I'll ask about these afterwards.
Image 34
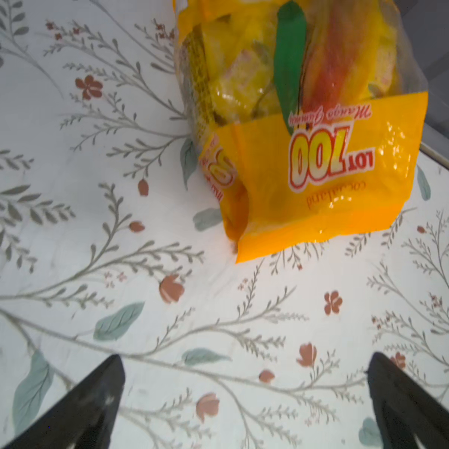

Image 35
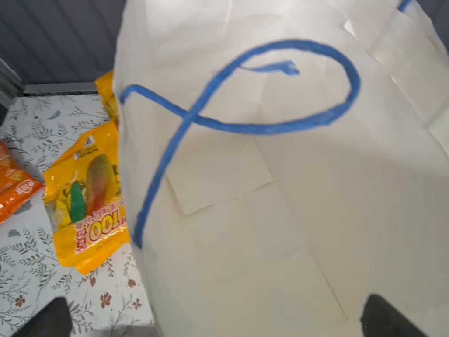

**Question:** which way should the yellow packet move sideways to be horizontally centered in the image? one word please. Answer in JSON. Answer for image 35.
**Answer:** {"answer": "right"}

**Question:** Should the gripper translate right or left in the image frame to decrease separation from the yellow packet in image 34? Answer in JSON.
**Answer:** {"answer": "right"}

